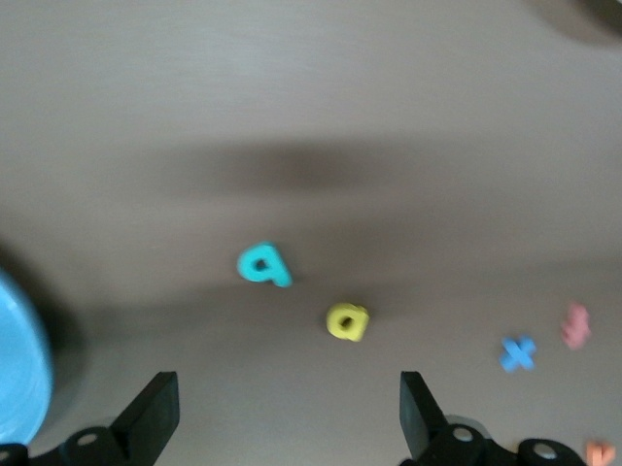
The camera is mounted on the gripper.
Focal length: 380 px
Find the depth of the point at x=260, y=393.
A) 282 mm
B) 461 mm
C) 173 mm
A) 282 mm
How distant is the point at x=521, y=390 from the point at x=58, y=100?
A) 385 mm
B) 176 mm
A) 385 mm
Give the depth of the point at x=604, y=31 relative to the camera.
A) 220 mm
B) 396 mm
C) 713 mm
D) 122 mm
A) 220 mm
